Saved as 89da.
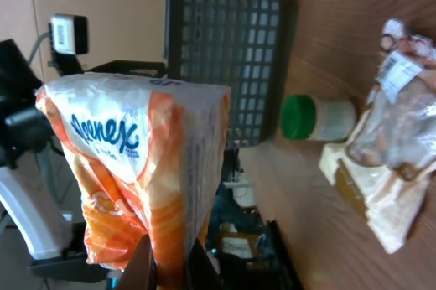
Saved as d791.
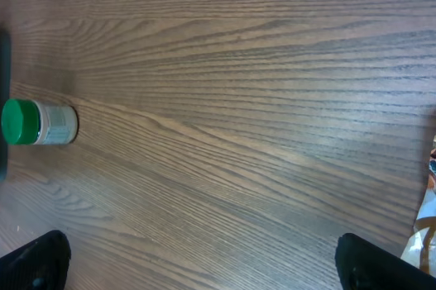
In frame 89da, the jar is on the right.
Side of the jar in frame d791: left.
